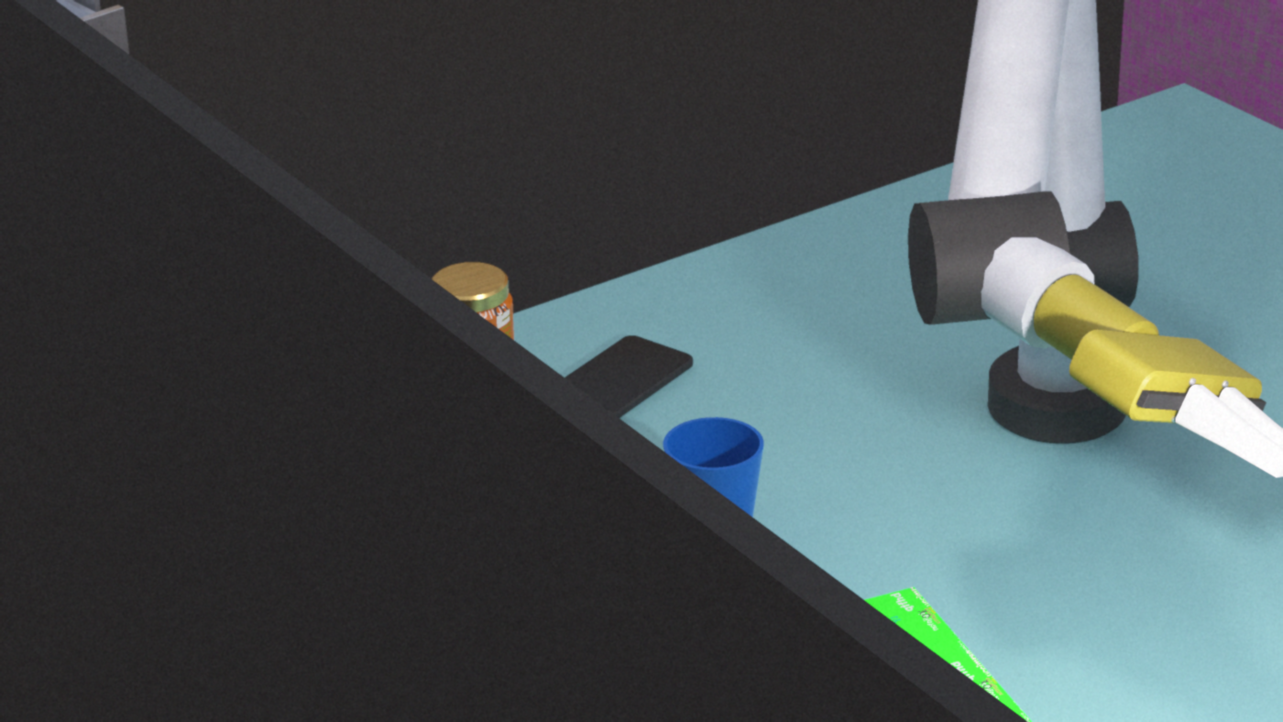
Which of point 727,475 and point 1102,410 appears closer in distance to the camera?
point 727,475

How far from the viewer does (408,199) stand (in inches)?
173.24

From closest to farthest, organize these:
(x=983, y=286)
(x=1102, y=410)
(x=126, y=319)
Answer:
(x=126, y=319) → (x=983, y=286) → (x=1102, y=410)

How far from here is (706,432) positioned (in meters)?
2.139

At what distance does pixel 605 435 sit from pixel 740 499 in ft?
2.624

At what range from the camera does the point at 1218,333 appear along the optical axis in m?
2.400

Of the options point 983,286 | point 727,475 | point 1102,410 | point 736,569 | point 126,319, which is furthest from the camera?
point 1102,410

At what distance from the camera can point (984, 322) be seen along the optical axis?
2424 millimetres

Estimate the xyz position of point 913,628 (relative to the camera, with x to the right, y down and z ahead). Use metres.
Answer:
(0.175, 0.172, 1.886)

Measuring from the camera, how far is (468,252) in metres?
4.247

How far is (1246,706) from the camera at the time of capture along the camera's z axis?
1961mm

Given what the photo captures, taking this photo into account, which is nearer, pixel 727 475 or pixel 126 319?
pixel 126 319

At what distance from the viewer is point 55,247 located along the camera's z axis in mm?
1832

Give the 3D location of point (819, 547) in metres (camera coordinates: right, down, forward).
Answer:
(0.131, 0.137, 2.139)

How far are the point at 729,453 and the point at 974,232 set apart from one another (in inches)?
12.36

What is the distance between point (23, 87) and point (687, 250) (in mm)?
2485

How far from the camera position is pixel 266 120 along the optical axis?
4.653 meters

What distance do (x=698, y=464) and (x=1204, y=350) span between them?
0.430 m

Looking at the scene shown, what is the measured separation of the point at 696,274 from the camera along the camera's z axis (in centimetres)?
250.9

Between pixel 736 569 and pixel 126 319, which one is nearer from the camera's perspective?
pixel 736 569

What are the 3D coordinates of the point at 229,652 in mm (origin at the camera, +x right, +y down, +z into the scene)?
(-252, 179, 1790)

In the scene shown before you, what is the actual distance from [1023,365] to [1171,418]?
1.493 feet

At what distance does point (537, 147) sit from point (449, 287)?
232.7cm
